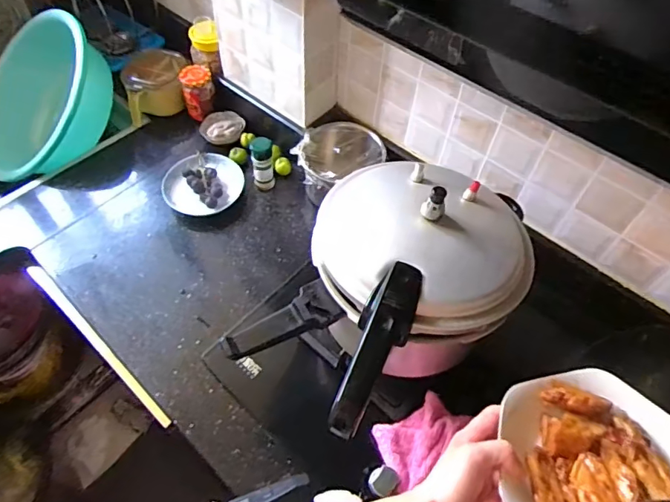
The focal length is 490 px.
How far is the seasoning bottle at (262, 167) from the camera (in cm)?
97.1
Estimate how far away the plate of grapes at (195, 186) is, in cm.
98.7
